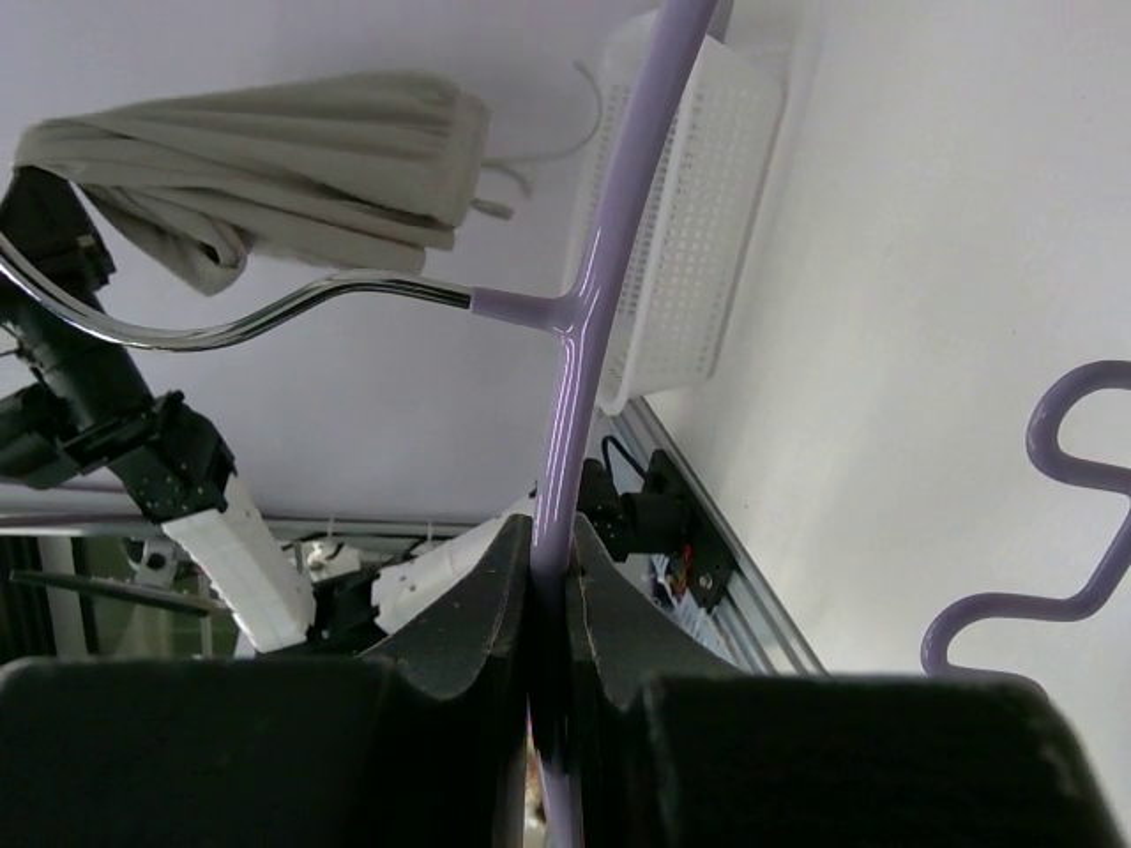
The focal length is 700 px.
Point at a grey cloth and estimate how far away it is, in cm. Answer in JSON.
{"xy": [343, 172], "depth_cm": 61.1}
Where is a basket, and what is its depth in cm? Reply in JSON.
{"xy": [681, 274], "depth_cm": 60.2}
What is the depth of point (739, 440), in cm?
62.6
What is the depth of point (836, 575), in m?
0.49
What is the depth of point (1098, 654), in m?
0.31
